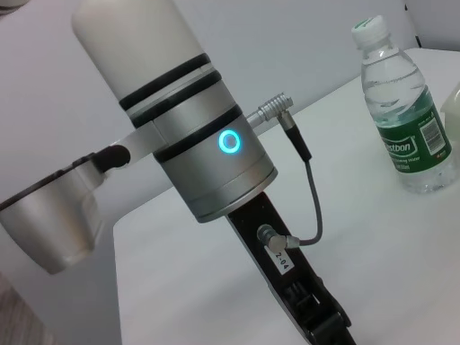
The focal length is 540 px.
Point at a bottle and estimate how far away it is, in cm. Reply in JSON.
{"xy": [402, 109], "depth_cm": 50.3}
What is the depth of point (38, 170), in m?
0.846
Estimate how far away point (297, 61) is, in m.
0.940
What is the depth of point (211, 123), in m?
0.325
